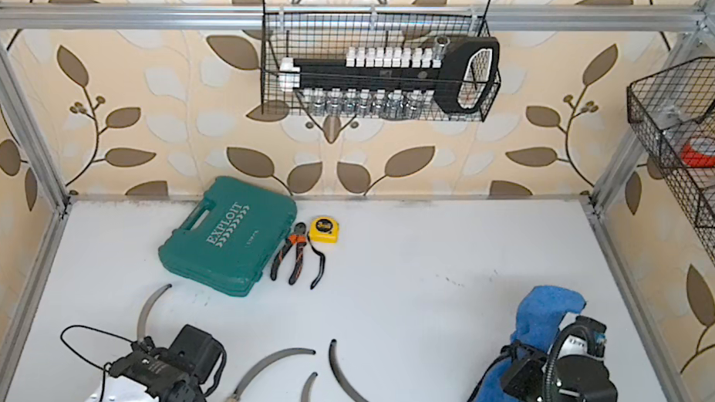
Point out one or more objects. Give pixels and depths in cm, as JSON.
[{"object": "yellow black tape measure", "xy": [325, 229], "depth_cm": 115.5}, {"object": "black socket bit holder", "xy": [458, 75], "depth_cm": 85.0}, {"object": "green plastic tool case", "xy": [234, 238], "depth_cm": 109.3}, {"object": "black red handled pliers", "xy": [298, 239], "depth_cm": 114.4}, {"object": "red item in basket", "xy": [690, 157], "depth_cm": 82.5}]
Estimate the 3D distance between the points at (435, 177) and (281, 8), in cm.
49.0
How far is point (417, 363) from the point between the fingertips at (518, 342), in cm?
17.3
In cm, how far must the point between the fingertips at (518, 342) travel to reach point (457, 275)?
26.3
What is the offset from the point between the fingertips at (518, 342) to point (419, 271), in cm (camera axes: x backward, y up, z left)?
-25.1, 10.0, 9.4
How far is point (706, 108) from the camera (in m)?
0.892
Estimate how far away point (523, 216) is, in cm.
121.6
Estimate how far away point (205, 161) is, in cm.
119.3
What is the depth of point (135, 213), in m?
1.223
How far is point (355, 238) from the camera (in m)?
1.172
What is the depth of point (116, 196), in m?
1.262
